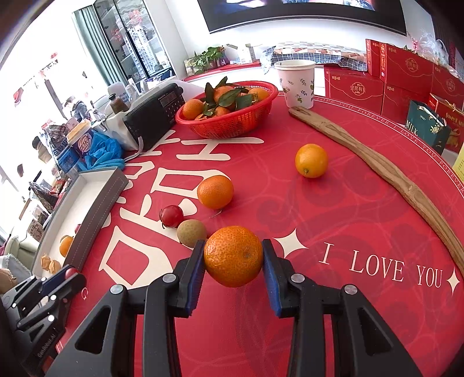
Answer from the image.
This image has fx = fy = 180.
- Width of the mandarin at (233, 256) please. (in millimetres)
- 34mm wide.
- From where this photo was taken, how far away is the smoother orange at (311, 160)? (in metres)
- Maybe 0.153m.
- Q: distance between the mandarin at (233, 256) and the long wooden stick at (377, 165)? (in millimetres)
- I'd say 180mm.
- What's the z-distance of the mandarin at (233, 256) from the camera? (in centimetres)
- About 9.3cm.
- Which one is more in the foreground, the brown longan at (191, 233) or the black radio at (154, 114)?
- The brown longan.
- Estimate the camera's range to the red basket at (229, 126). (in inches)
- I'd estimate 8.8in.
